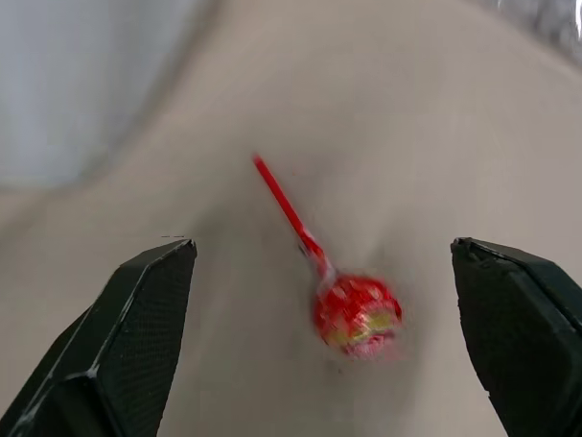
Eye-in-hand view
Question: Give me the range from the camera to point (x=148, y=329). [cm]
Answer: around 7 cm

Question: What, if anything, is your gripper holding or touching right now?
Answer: My gripper isn't holding anything.

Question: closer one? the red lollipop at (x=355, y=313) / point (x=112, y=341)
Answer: point (x=112, y=341)

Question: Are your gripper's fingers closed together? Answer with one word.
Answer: No

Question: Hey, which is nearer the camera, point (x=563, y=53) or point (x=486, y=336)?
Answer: point (x=486, y=336)

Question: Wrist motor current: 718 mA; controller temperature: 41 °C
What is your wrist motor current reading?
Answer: My wrist motor current is reading 718 mA.

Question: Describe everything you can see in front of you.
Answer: A red wrapped lollipop with a red stick lies on a plain beige surface, between my two black gripper fingers. A pale, blurry object is in the upper left corner, and something shiny and silvery or clear shows at the upper right edge.

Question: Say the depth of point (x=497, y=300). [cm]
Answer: around 8 cm

